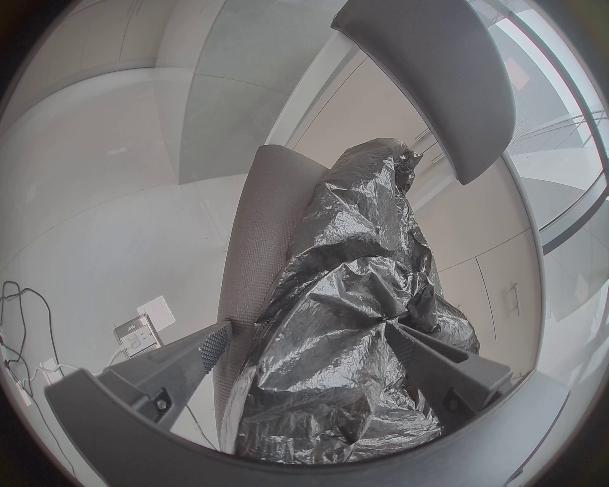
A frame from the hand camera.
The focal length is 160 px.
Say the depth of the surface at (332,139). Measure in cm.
Approximately 57.7 cm.
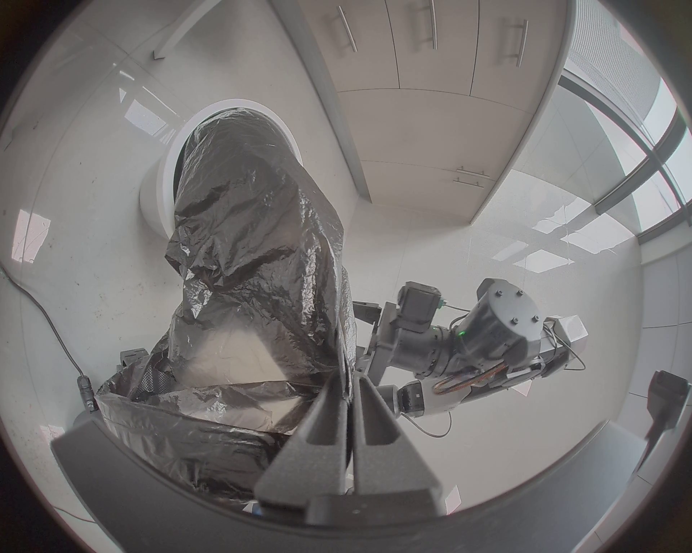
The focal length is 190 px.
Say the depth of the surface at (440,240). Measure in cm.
Approximately 106.7 cm.
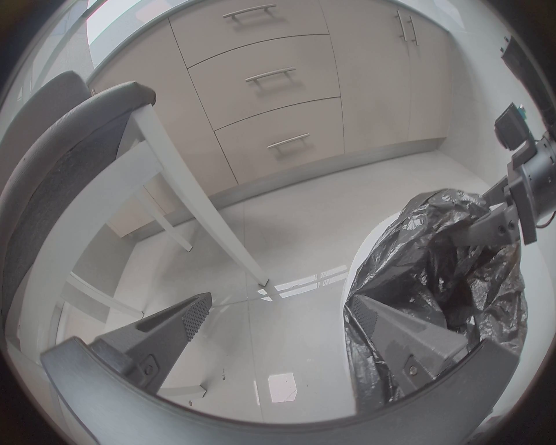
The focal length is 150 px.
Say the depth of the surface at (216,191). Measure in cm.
Approximately 58.4 cm.
